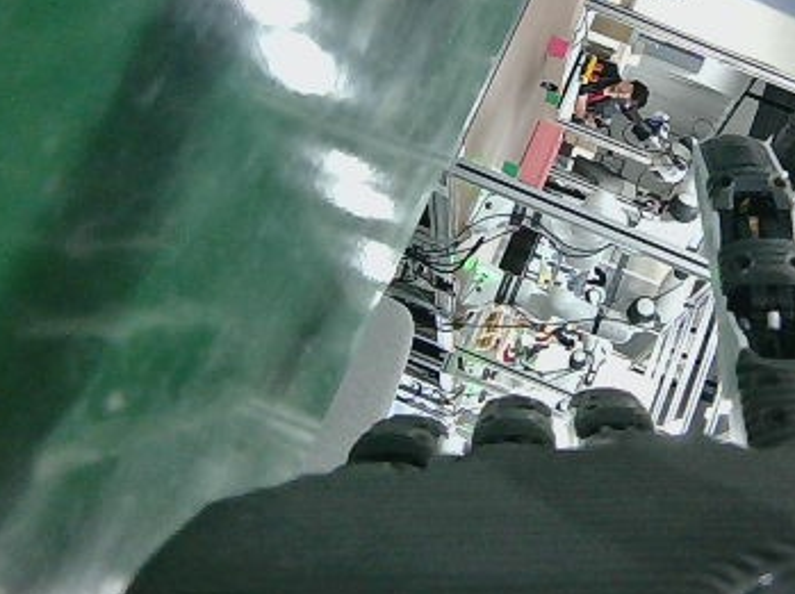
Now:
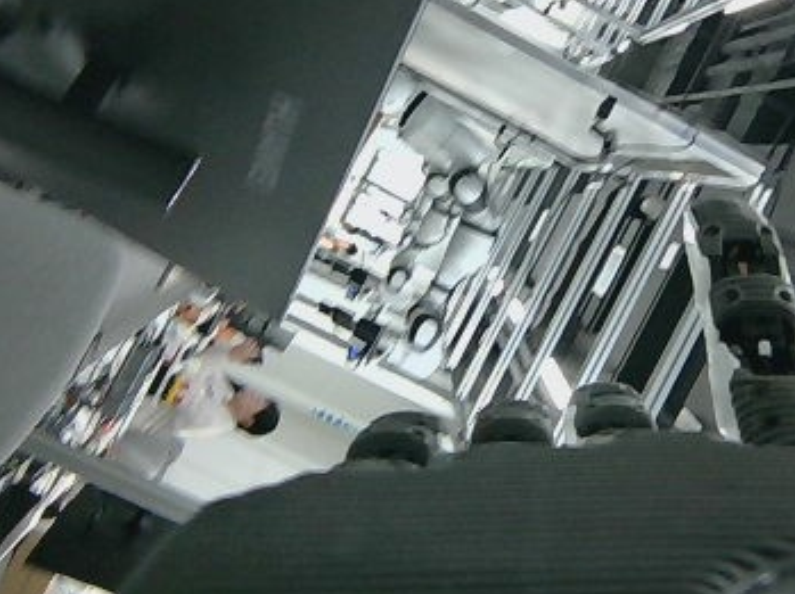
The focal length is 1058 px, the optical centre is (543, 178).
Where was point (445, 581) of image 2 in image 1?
on the gripper
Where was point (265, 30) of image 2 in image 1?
out of view
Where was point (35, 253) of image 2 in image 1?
out of view
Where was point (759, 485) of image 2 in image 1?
on the gripper
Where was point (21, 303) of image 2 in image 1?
out of view
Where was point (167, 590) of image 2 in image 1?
on the gripper
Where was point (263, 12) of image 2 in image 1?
out of view
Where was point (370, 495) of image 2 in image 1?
on the gripper
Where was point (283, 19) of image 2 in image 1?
out of view
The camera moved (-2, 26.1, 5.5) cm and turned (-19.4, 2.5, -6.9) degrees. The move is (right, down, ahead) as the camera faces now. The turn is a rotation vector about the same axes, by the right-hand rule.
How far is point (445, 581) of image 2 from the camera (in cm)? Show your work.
In image 1: it moves with the camera, so can't triangulate
Depth by eye ≈ 8.1 cm
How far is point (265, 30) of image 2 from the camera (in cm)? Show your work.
In image 1: out of view, so can't triangulate
Depth by eye ≈ 58.8 cm
